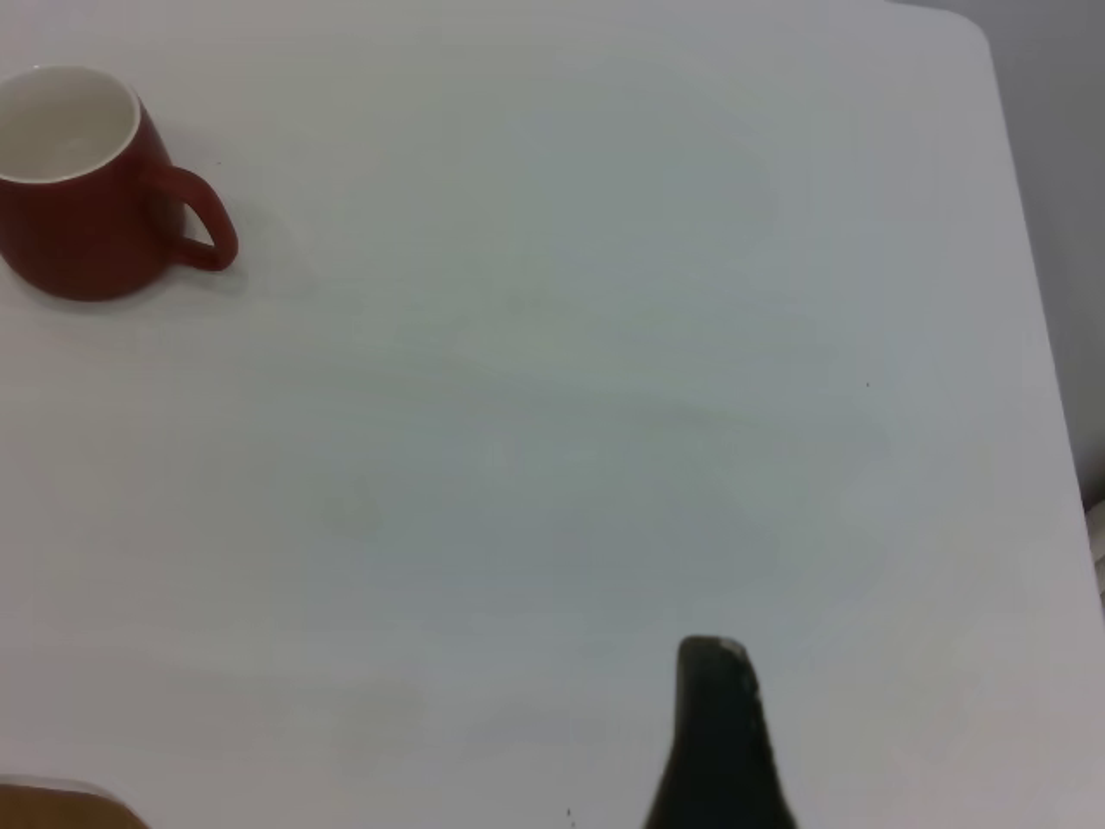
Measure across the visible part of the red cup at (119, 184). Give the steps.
True size ~ 10.6 cm
Edges: (119, 82), (119, 296)
Apparent size = 296 - 82 = 214 px
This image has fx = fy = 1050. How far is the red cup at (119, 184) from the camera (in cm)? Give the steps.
Distance from the camera = focal length * true size / apparent size = 1050 * 10.6 / 214 = 52.0 cm
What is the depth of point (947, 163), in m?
0.655
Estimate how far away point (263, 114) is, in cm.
63.1
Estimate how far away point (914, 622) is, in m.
0.499
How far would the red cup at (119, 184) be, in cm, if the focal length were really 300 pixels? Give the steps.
Distance from the camera = focal length * true size / apparent size = 300 * 10.6 / 214 = 14.9 cm
